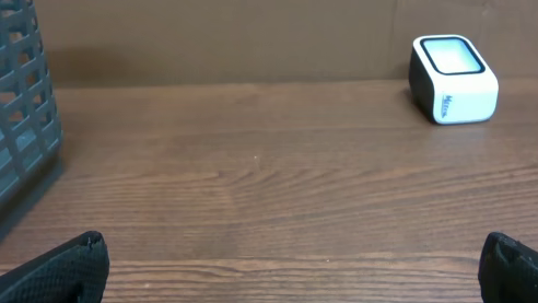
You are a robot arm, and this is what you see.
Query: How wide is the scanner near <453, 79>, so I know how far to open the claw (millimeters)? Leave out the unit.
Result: 114
